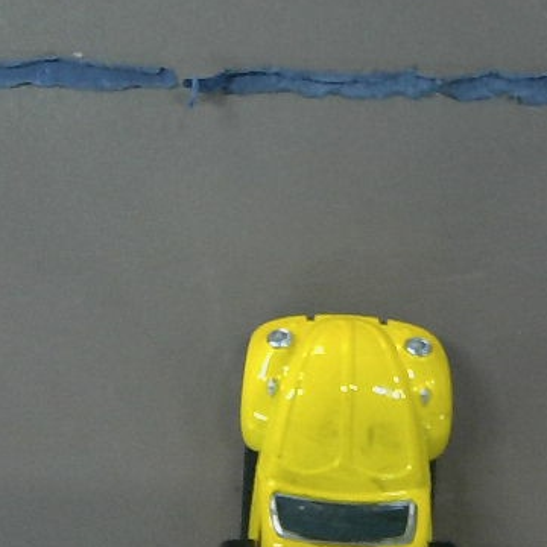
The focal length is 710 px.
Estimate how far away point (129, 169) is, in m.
0.183
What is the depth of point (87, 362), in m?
0.182
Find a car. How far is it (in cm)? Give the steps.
Pixel: (345, 421)
Edges: (242, 439), (450, 439)
Size in pixels = 450 − 242 = 208 px
Real size ≈ 4.4 cm
Distance from the camera = focal length × real size / size in pixels = 710 × 4.4 / 208 = 15.0 cm
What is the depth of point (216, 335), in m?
0.180
